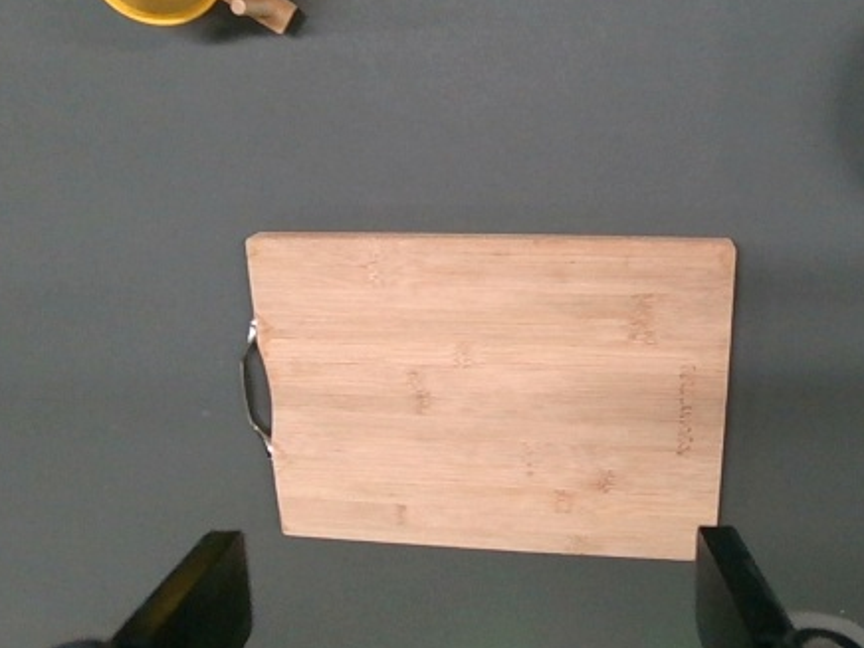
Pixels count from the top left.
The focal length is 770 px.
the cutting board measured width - 13 inches
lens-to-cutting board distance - 21 inches
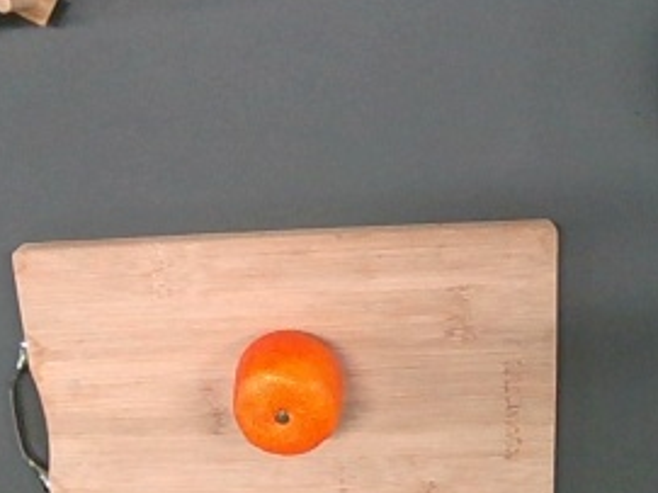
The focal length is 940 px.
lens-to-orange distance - 21 inches
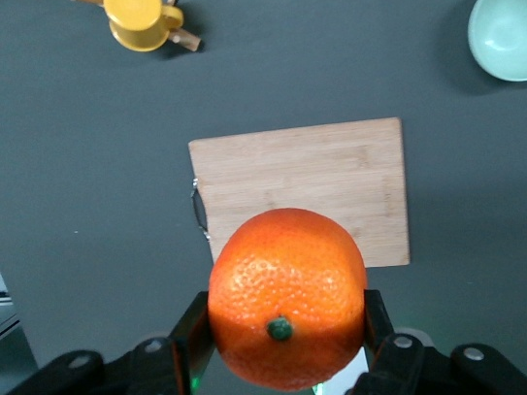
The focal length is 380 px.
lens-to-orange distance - 5 inches
